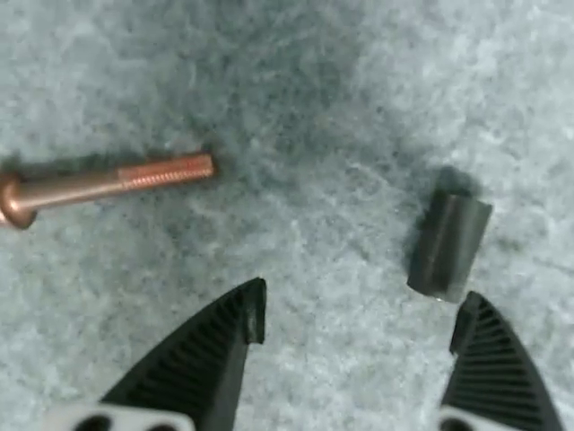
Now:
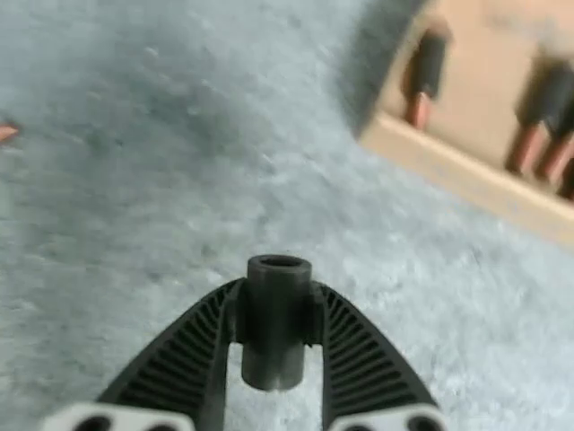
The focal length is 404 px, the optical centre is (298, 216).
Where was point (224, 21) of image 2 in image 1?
out of view
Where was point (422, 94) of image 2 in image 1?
out of view
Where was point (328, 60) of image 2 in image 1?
out of view
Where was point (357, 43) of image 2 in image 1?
out of view
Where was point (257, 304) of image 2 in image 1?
moved
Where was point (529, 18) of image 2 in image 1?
out of view
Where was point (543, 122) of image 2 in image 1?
out of view
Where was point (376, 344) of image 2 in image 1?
on the gripper
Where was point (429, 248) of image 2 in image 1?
out of view
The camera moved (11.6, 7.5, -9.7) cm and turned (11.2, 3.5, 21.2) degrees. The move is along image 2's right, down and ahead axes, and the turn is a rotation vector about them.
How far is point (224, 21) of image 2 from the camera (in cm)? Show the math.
Same point in image 1: out of view, so can't triangulate
Depth by eye ≈ 24.7 cm
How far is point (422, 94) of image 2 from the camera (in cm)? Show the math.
Same point in image 1: out of view, so can't triangulate
Depth by eye ≈ 23.7 cm
